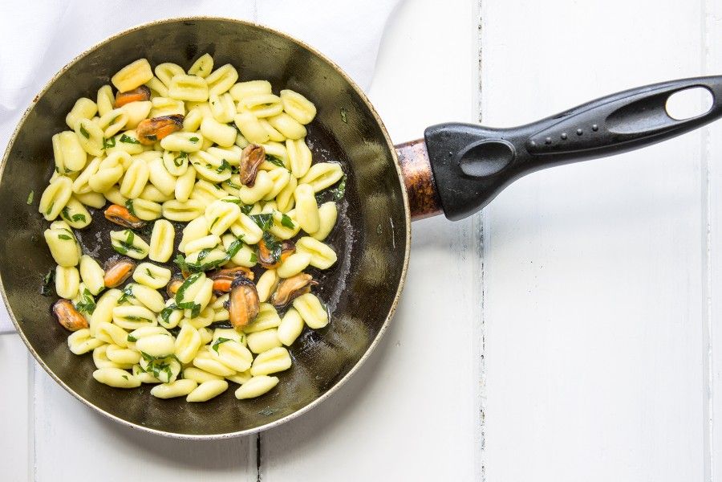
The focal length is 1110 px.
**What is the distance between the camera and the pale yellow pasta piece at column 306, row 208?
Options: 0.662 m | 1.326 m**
0.662 m

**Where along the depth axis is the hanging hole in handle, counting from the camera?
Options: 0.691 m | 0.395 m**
0.691 m

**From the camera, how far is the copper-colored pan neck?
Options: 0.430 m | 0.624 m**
0.624 m

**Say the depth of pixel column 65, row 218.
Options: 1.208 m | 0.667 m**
0.667 m

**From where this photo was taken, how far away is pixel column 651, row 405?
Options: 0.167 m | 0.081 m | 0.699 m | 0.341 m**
0.699 m

